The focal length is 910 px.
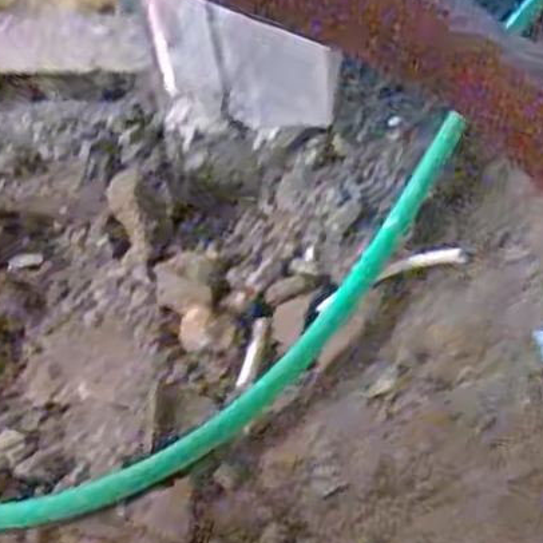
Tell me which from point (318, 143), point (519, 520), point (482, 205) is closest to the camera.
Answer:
point (519, 520)

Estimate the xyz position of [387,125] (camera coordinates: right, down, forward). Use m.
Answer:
(0.103, -0.128, 0.805)

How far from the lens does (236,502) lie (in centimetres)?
67.5

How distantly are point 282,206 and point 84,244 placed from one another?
0.185 metres

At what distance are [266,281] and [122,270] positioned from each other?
0.133m

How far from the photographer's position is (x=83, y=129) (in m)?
0.902

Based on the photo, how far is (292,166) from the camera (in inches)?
32.64

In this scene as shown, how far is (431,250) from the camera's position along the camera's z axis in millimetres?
758

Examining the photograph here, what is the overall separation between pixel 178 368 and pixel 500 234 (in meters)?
0.287

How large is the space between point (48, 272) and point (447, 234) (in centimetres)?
36.1

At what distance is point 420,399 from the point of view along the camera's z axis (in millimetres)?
698

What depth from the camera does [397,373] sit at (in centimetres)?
71.4

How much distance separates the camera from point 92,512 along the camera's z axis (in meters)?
0.688

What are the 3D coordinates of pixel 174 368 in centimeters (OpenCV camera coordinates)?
(-7.7, 8.0, 76.0)

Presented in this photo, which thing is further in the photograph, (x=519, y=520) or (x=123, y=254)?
(x=123, y=254)

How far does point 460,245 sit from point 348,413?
17.2 cm

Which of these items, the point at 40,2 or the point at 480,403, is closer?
the point at 480,403

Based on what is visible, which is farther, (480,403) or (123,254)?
(123,254)

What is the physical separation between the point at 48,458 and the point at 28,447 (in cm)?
2.4

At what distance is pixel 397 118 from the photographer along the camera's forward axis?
0.798 metres

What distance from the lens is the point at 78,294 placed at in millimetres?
841

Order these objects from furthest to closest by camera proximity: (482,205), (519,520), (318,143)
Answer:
(318,143) > (482,205) > (519,520)

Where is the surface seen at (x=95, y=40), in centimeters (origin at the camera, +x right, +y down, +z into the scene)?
(-13.9, -18.6, 79.0)
